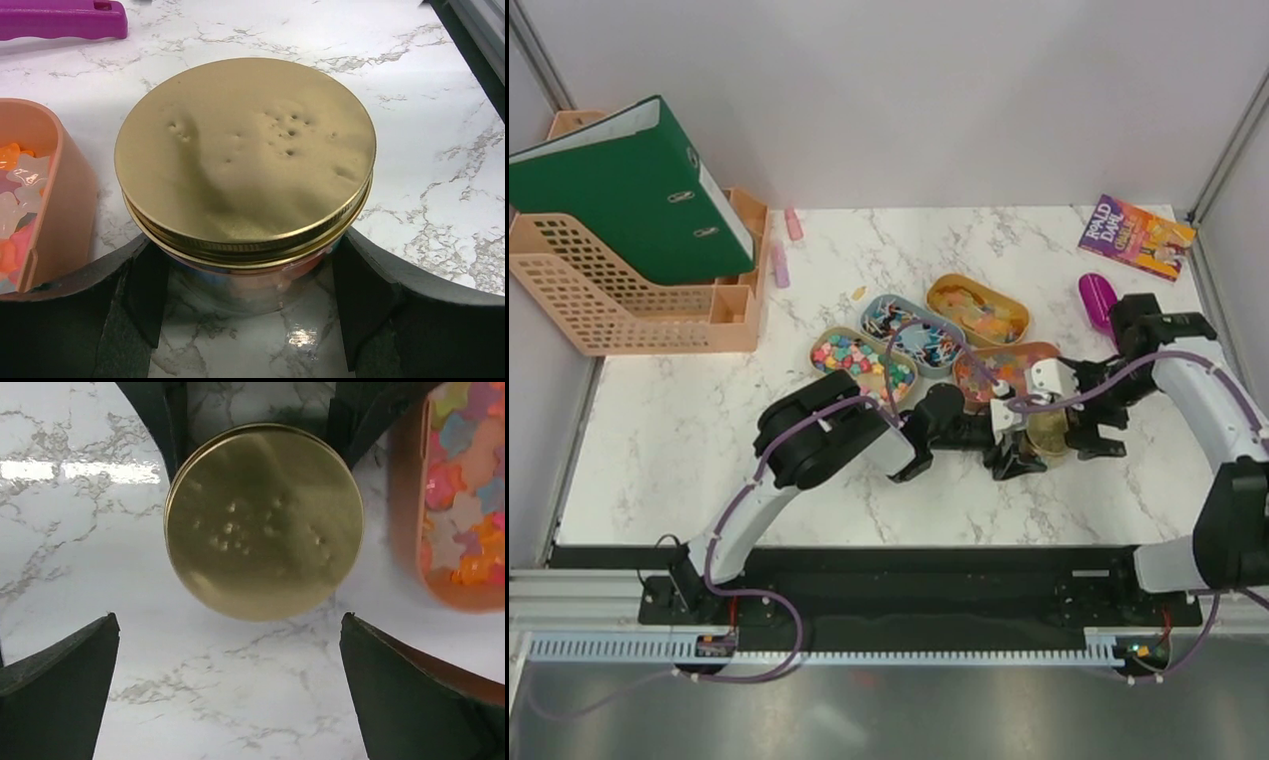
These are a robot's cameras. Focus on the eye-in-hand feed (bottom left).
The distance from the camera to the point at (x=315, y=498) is 15.7 centimeters.
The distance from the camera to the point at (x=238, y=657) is 26.3 centimeters.
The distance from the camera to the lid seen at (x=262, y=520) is 15.9 centimeters.
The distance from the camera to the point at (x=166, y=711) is 27.6 centimeters.
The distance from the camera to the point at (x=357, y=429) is 16.5 centimeters.
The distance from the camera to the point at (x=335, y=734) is 29.2 centimeters.
